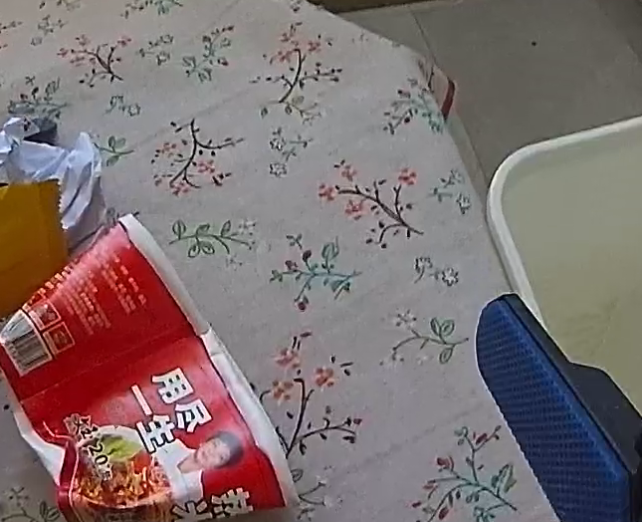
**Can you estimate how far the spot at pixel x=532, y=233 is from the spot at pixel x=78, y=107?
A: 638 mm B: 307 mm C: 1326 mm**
B: 307 mm

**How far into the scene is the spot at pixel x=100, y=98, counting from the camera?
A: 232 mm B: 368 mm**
B: 368 mm

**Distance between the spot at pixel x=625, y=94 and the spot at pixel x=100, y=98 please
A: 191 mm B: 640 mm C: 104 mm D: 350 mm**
B: 640 mm

